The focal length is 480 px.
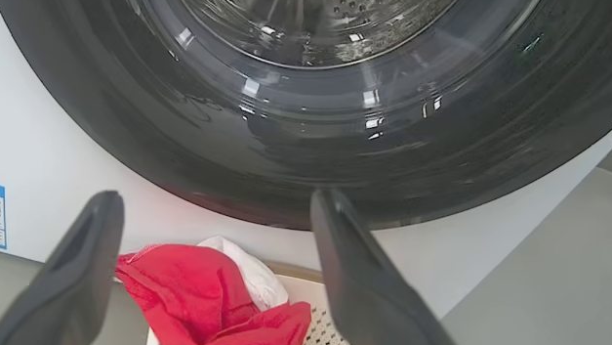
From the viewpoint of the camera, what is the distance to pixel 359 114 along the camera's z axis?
40.3cm

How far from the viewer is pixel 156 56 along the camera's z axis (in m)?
0.348

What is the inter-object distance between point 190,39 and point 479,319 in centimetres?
62.9

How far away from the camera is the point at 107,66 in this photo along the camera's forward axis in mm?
330

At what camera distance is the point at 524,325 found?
81.4 centimetres

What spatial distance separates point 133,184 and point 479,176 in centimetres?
30.1

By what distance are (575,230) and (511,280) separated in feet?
0.998

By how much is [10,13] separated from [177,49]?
127 mm

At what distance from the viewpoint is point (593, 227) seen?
113.3 centimetres

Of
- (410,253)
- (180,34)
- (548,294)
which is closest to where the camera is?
(180,34)

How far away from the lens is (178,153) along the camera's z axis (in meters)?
0.379

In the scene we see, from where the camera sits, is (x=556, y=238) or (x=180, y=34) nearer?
(x=180, y=34)

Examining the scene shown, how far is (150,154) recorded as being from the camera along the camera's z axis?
1.240ft

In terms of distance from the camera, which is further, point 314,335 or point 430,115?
point 314,335

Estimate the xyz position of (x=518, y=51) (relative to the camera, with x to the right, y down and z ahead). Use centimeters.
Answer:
(14.8, -8.6, 35.4)

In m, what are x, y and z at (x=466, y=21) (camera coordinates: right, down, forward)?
(0.119, -0.114, 0.372)

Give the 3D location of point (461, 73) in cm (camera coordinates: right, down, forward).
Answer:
(11.8, -7.6, 38.3)

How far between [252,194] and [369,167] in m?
0.098

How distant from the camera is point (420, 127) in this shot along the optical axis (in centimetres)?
38.9

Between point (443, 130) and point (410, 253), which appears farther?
point (410, 253)

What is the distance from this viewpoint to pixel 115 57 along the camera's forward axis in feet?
1.080

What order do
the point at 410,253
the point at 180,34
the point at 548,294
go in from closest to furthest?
the point at 180,34 < the point at 410,253 < the point at 548,294

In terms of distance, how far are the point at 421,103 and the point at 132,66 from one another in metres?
0.228
